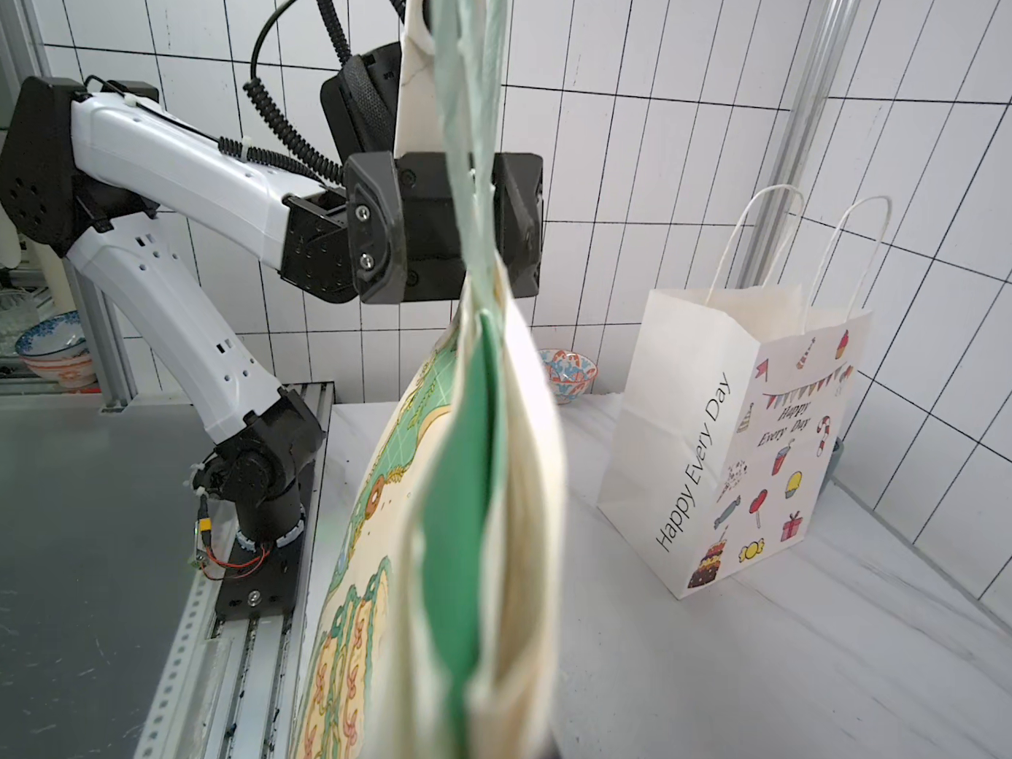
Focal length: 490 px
Is the breadth of the bag seen at column 746, row 360 smaller than 11 centimeters? Answer yes or no.
Answer: no
The bag seen at column 746, row 360 is how far from the camera in cm? No need to be exact.
Answer: 40 centimeters
